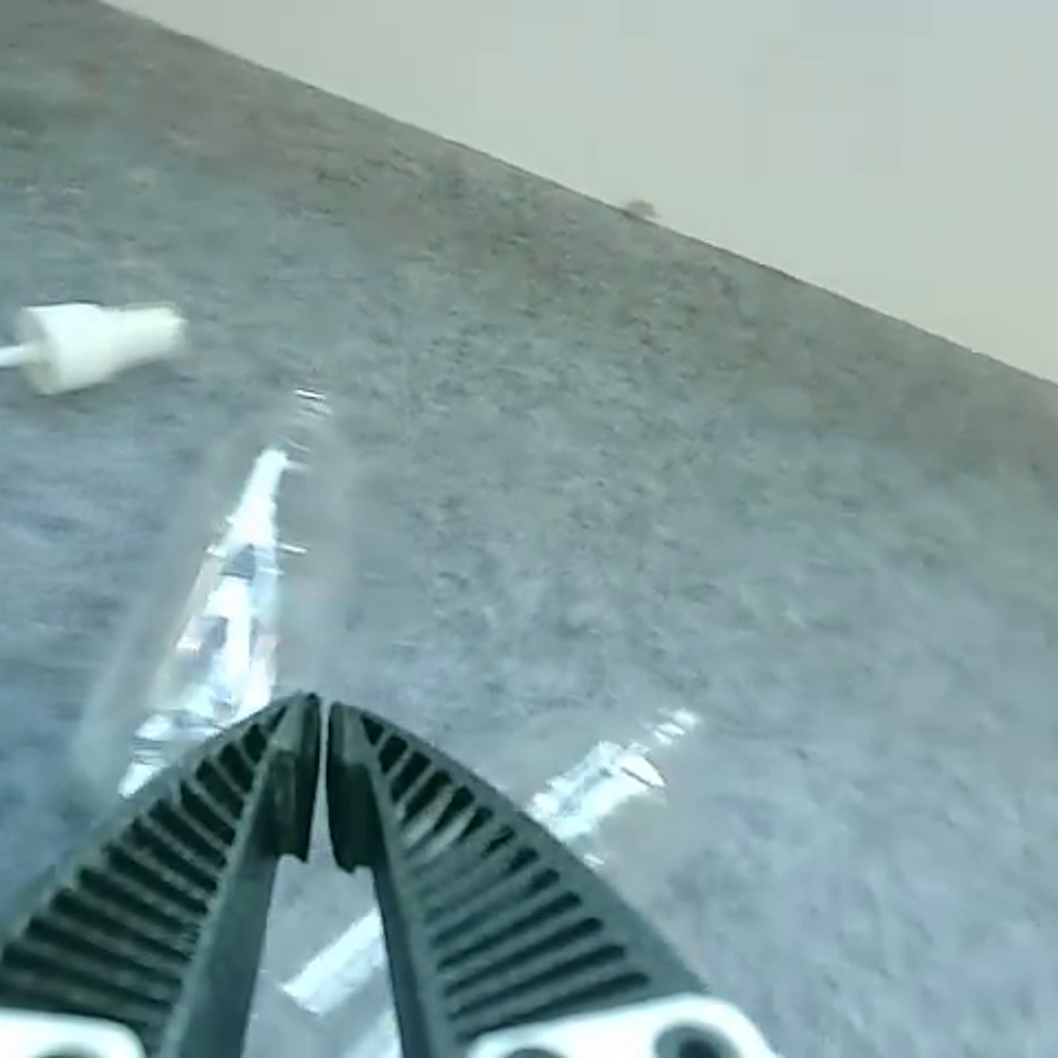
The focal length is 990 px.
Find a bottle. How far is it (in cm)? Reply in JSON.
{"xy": [236, 633], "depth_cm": 23.4}
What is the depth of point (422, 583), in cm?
25.9
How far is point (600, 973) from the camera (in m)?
0.082
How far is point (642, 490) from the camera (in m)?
0.308
